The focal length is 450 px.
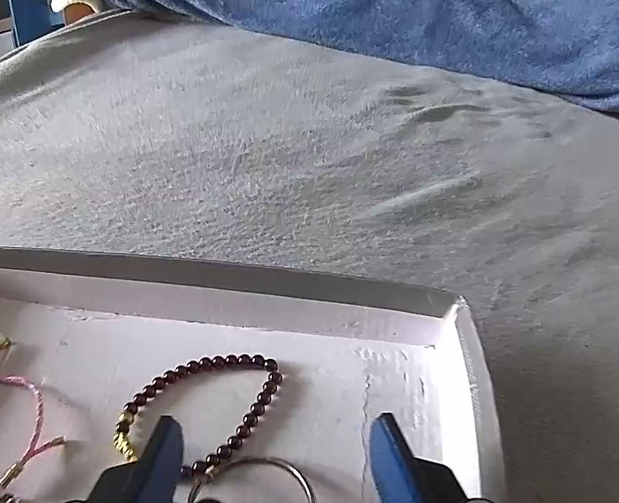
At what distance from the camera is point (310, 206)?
29.6 centimetres

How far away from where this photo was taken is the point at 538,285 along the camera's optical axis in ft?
0.828

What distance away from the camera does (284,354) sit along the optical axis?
0.192 metres

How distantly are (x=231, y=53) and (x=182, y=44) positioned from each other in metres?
0.098

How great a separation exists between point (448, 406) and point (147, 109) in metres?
0.389

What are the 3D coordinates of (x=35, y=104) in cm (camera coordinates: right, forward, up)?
(-31.6, 44.4, 18.8)

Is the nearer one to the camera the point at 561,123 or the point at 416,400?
the point at 416,400

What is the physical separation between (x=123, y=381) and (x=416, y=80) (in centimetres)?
51.5

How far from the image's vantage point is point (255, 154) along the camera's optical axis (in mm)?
345

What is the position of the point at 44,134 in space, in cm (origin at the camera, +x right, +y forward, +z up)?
(-25.8, 38.3, 12.7)

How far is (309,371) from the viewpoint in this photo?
18.7 cm

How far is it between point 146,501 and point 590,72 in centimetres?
78.0

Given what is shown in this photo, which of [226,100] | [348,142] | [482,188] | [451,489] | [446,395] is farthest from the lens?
[226,100]

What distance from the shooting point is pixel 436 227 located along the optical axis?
0.289 m

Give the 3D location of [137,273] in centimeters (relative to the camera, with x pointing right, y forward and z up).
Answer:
(-7.6, 19.1, -0.9)

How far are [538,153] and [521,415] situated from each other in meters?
0.313

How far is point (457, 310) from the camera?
0.178 metres

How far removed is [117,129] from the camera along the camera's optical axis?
1.250 ft

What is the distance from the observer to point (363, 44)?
0.694 meters

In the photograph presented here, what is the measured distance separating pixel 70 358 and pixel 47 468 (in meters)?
0.056

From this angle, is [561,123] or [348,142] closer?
[348,142]

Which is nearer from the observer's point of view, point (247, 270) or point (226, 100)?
point (247, 270)

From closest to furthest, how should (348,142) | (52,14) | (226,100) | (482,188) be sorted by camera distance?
(482,188) < (348,142) < (226,100) < (52,14)
